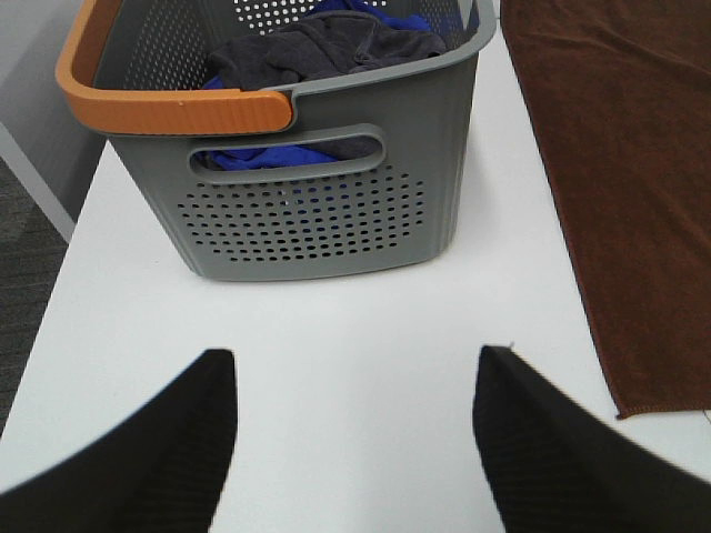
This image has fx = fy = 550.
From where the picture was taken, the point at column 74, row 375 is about 41.6 centimetres away.
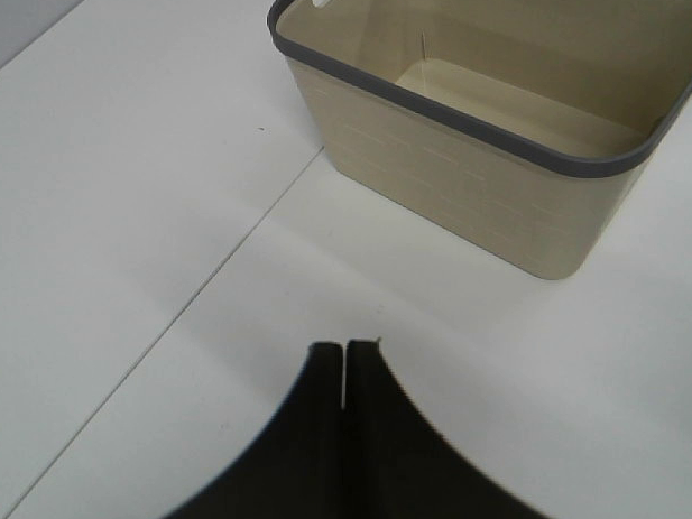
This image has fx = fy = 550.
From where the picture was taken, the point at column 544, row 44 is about 60.4 centimetres away.
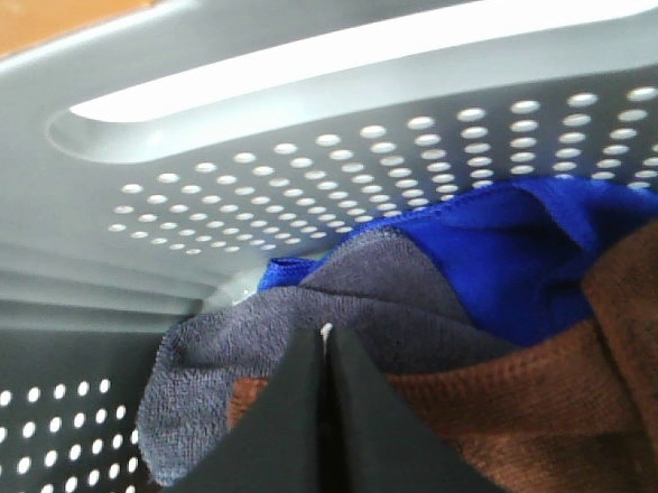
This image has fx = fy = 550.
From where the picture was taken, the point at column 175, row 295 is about 22.4 centimetres away.
